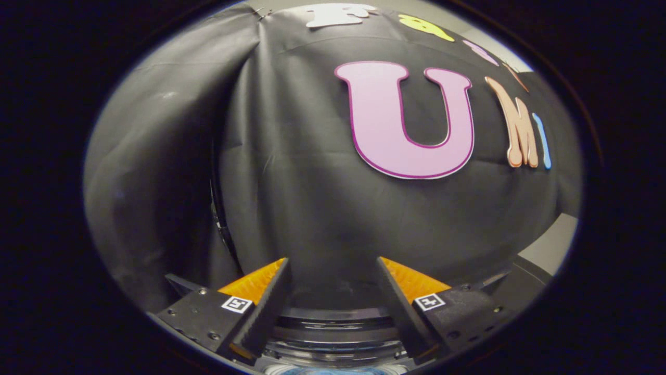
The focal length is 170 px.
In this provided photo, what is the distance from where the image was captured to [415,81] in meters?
0.253

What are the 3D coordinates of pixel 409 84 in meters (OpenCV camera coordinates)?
(0.149, -0.258, 0.256)

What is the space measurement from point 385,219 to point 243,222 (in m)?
0.293

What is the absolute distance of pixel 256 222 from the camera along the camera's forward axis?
1.110 ft

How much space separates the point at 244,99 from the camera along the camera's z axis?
0.265m

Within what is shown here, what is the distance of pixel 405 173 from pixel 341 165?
116mm

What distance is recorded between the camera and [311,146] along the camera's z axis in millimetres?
299

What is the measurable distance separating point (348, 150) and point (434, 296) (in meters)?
0.277

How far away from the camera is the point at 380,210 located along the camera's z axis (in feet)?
1.020

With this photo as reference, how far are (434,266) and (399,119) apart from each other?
0.369 m

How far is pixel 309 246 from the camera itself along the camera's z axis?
1.092ft

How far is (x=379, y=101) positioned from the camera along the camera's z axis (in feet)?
0.841

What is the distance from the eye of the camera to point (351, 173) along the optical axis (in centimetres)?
30.2

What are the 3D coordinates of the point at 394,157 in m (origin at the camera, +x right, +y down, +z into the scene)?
(0.100, -0.073, 0.278)

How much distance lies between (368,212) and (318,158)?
0.147 meters

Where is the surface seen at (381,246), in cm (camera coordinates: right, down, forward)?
(9.0, 12.0, 32.4)

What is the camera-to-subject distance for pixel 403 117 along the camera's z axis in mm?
265

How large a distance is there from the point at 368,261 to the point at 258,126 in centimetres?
38.8
